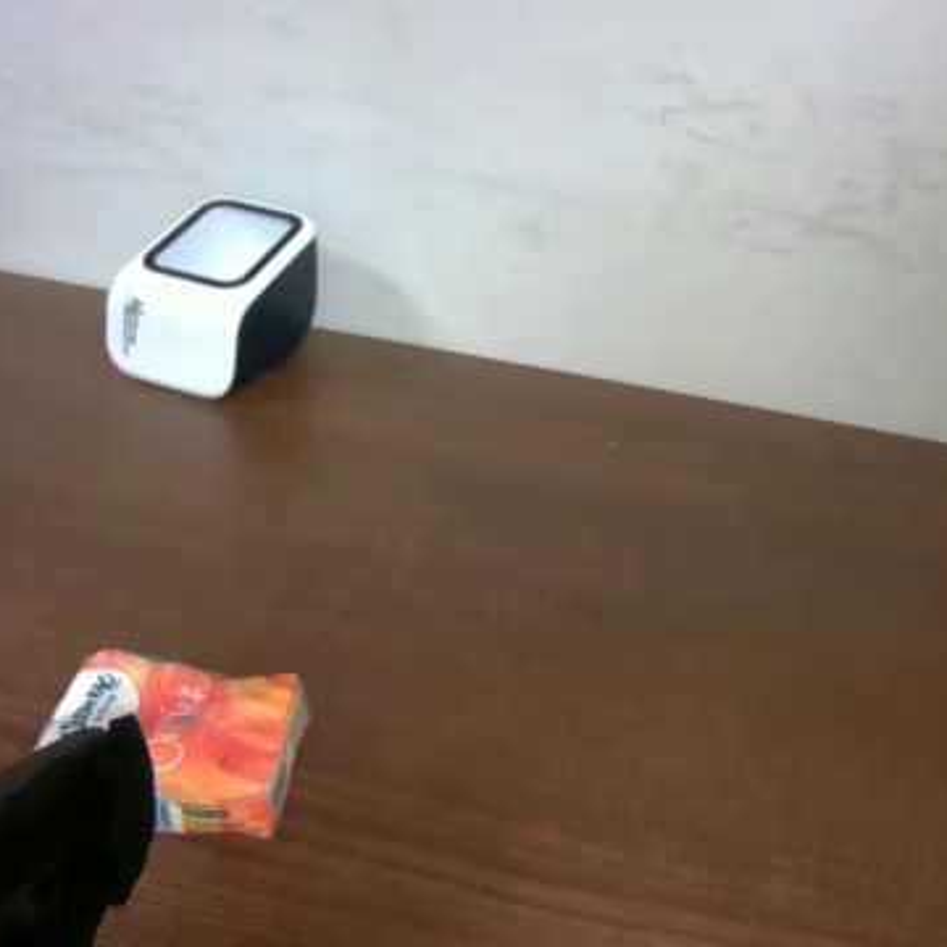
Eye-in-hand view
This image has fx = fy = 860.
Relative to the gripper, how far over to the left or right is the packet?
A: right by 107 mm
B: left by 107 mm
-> B
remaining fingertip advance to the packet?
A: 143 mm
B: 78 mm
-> A
